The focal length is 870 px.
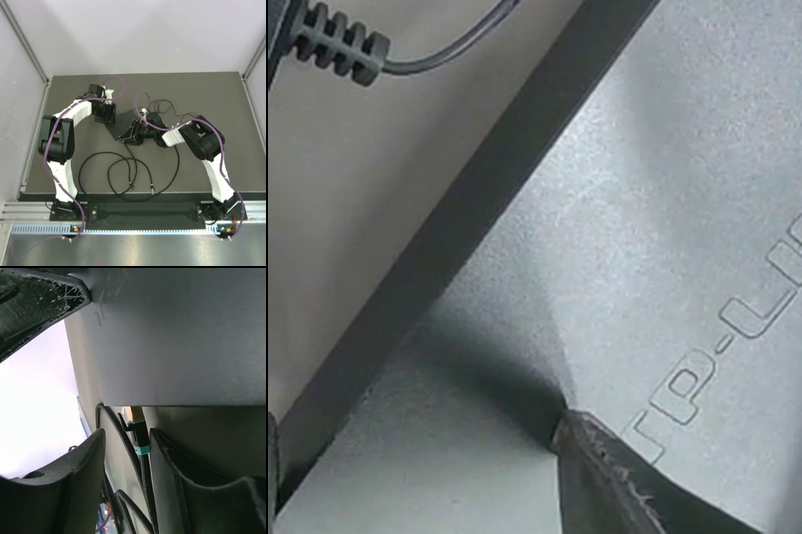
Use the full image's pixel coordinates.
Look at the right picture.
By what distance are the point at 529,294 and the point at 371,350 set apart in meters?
0.03

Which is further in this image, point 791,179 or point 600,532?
point 791,179

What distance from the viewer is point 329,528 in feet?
0.47

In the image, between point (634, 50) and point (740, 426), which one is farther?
point (740, 426)

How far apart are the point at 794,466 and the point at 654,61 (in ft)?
0.28

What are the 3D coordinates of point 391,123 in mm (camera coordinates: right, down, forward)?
(-24, -24, 147)

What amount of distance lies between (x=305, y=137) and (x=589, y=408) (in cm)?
6.8

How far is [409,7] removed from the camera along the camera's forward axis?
0.14 m

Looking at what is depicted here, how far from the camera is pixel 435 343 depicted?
140 millimetres

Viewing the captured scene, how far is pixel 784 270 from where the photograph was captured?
15.8 cm

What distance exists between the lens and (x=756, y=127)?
14.7 centimetres

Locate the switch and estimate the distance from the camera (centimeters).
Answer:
(756, 234), 15.3 centimeters

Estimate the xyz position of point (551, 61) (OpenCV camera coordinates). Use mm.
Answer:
(2, -34, 149)

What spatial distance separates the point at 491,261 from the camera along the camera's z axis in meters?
0.14

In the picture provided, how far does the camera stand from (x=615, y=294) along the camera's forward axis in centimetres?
14.7

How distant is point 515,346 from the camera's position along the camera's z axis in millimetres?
145

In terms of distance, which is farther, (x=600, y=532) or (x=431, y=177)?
(x=431, y=177)
